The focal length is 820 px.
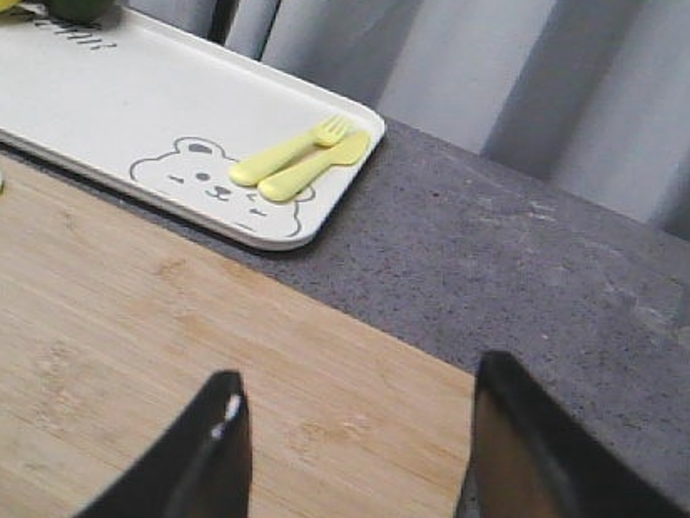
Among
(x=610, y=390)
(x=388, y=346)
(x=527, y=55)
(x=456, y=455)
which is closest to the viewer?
(x=456, y=455)

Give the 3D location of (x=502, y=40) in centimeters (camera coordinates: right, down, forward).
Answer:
(13.6, -18.9, 70.0)

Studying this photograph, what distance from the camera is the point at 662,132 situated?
2.295 feet

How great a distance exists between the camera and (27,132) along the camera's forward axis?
51.4 centimetres

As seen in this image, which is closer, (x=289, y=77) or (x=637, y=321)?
(x=637, y=321)

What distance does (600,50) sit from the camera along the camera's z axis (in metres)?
0.705

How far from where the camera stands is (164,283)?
41.1 centimetres

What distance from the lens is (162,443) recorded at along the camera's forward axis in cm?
9.3

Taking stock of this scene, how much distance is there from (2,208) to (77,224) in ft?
0.121

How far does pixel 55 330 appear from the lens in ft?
1.188

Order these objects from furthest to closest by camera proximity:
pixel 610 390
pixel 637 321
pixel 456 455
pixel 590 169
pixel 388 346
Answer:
pixel 590 169 → pixel 637 321 → pixel 610 390 → pixel 388 346 → pixel 456 455

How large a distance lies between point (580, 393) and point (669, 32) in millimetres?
355

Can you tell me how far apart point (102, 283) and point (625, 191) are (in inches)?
19.83

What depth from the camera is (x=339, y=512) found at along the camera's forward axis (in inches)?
12.81

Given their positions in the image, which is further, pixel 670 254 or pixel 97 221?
pixel 670 254

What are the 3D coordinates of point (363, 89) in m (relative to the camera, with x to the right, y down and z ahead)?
(0.018, -0.164, 0.787)

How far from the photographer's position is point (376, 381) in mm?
397

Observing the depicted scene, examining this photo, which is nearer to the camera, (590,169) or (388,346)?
(388,346)

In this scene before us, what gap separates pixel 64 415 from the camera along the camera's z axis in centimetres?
32.5

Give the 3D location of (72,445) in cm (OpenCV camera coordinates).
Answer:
(-10.1, 6.9, 31.6)

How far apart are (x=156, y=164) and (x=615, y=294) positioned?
1.082ft

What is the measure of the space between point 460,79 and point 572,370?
1.102ft

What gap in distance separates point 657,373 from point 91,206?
1.152ft
